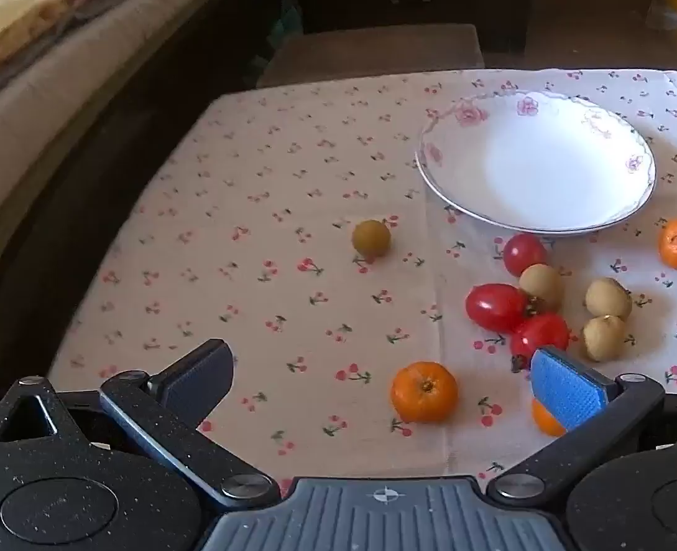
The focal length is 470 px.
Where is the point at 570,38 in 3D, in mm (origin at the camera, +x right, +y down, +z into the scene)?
(617, -635, 1025)

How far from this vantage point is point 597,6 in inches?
44.26

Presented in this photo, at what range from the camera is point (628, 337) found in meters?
0.241

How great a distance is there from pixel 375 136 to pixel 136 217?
23.5 cm

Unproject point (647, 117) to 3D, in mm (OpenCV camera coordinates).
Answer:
(307, -155, 372)

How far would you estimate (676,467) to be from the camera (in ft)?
0.166

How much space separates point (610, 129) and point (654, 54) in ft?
3.209

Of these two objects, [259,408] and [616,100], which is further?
[616,100]

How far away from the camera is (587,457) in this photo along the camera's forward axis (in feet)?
0.202

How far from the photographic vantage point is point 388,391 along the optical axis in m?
0.256

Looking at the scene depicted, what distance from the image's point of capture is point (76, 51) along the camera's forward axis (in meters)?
0.355

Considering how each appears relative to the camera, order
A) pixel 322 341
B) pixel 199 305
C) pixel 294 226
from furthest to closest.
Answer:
1. pixel 294 226
2. pixel 199 305
3. pixel 322 341

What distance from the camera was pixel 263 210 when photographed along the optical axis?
0.373 m

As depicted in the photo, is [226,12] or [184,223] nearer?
[184,223]

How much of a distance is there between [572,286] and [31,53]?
49.0 cm

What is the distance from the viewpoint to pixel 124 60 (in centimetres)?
43.7

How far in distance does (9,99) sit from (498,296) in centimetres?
39.6

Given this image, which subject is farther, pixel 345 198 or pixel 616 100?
pixel 616 100

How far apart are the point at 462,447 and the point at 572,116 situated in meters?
0.301

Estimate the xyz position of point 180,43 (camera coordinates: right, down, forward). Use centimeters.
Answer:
(-21.5, -29.7, 53.4)

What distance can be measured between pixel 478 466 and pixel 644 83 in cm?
45.9

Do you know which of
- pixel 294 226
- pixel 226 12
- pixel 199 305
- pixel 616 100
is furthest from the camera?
pixel 226 12

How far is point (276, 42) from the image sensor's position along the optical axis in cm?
88.4
